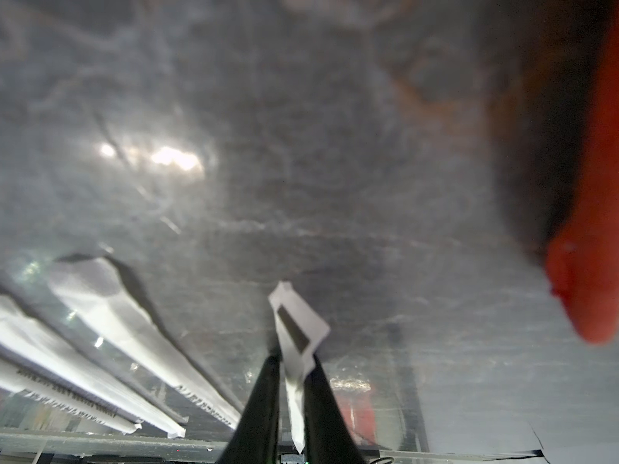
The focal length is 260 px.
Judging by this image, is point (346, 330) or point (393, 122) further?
point (346, 330)

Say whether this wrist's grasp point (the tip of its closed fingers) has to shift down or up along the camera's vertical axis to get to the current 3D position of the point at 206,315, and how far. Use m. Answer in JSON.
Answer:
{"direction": "up", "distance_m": 0.027}

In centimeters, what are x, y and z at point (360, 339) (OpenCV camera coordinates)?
(1.5, 3.1, 8.3)

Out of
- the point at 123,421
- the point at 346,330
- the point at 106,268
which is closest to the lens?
the point at 106,268

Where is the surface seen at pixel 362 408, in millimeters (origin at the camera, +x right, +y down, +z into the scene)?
(31, 97, 160)

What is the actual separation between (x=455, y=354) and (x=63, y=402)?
19.2 cm

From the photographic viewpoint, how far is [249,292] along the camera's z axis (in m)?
0.06

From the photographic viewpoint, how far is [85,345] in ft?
0.29

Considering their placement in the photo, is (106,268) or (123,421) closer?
(106,268)

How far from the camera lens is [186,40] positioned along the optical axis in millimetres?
26

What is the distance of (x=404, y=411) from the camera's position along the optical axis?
0.16 metres

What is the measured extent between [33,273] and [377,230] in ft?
0.25

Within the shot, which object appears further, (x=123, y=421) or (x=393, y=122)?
(x=123, y=421)

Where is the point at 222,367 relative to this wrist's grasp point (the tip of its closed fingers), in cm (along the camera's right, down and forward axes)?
(-2.8, 0.3, 0.8)

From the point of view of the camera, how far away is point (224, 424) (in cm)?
21.3

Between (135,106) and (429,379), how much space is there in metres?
0.13

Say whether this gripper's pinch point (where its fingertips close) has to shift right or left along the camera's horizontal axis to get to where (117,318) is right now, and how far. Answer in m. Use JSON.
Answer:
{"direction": "left", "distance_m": 0.040}

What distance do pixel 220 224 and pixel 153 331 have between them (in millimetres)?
50

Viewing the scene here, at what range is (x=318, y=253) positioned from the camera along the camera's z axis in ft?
0.17

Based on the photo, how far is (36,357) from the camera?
0.266 feet

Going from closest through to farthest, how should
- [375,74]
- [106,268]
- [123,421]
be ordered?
[375,74], [106,268], [123,421]

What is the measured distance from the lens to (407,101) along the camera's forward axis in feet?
0.10

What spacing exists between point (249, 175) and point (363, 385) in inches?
4.54

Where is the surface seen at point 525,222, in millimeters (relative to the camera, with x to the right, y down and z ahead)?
(36, -1, 47)

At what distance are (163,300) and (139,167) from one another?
40 mm

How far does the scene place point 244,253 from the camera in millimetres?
52

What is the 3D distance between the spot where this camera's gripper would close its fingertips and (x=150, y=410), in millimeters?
126
